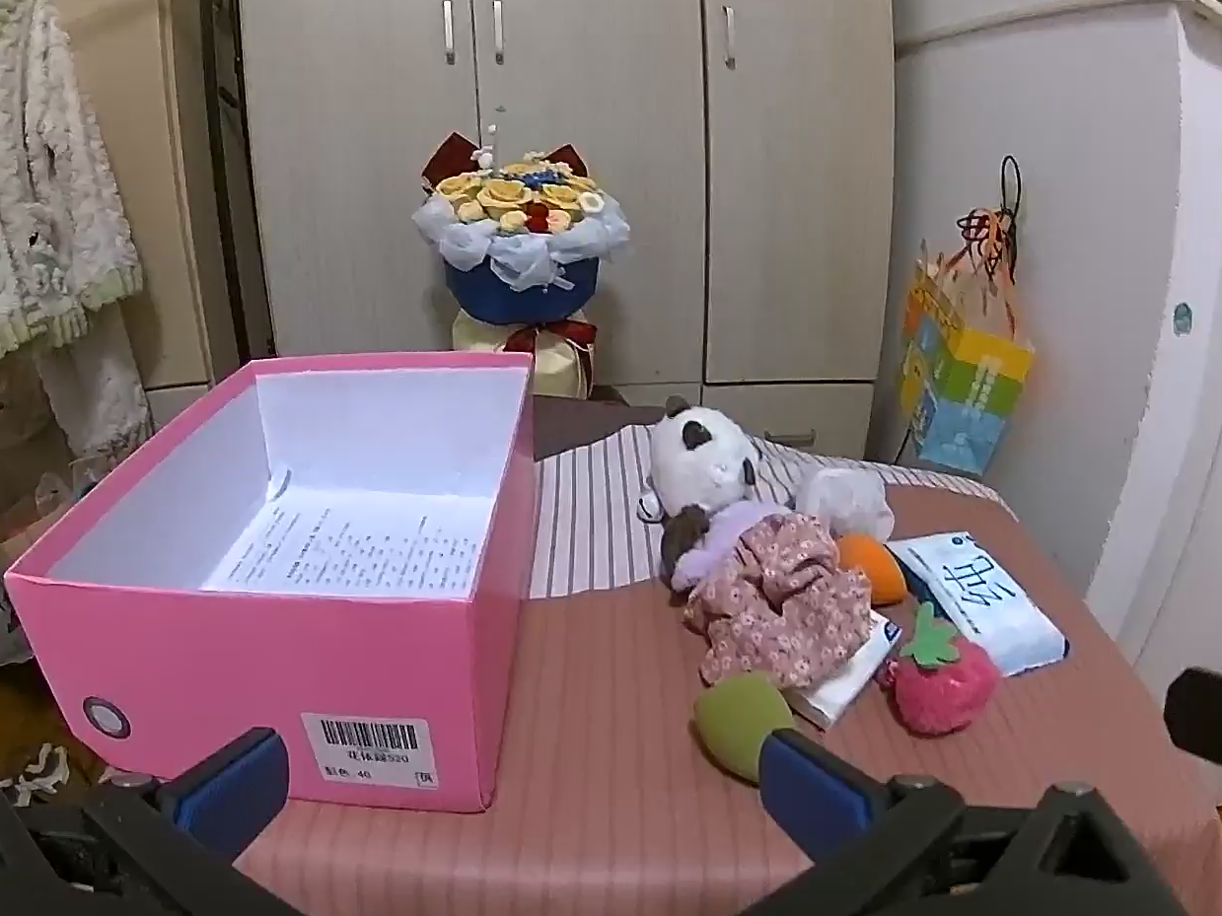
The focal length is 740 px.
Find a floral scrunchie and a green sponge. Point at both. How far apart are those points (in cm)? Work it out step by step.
Floral scrunchie: at (785, 597), depth ≈ 34.9 cm
Green sponge: at (740, 719), depth ≈ 29.9 cm
Difference across the image ≈ 6.3 cm
Depth difference = 34.9 - 29.9 = 5.0 cm
Straight-line distance = √(difference across the image² + depth difference²) = √(6.3² + 5.0²) = 8.0 cm
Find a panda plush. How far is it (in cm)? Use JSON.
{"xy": [705, 458], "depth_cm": 45.4}
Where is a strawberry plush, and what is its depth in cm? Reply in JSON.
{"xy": [943, 679], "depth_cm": 30.7}
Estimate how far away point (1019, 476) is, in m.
0.803
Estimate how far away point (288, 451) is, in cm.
52.5
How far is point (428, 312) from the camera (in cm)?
111.6
